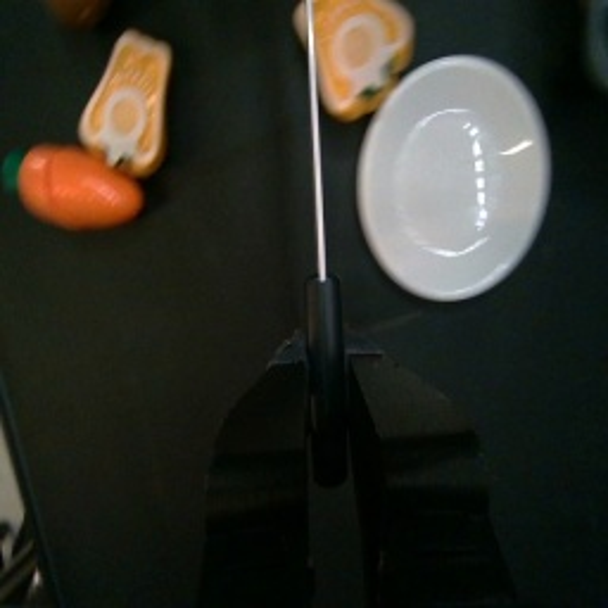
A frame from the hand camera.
> What distance is there between the tabletop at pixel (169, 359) and the plate at pixel (466, 179)? [meters] A rough figure will do.
0.21
> The tabletop or the plate, which one's closer?
plate
> What gripper opening do I need for the plate? [meters] A rough figure will do.
0.11
